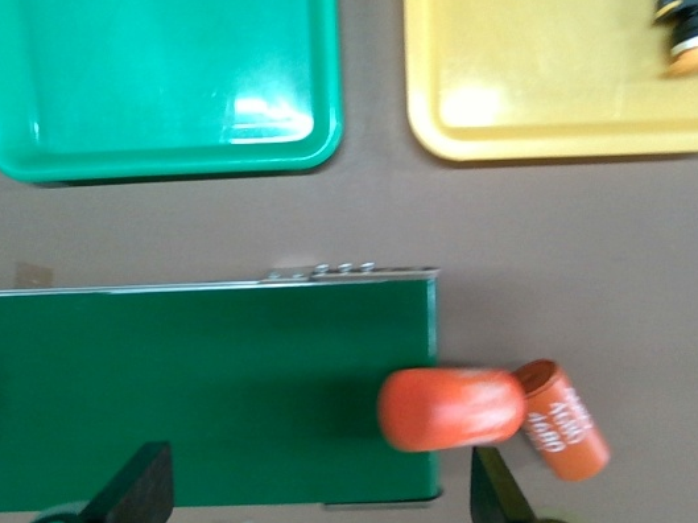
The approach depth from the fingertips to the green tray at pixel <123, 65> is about 23.2 centimeters.
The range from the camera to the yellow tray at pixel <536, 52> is 36.6 centimeters.
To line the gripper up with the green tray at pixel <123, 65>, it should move 16.0 centimeters left and 18.7 centimeters up.
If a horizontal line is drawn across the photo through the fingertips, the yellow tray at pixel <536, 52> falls above it.
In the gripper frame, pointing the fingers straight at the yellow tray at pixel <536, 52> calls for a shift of 14.0 centimeters right and 19.4 centimeters up.
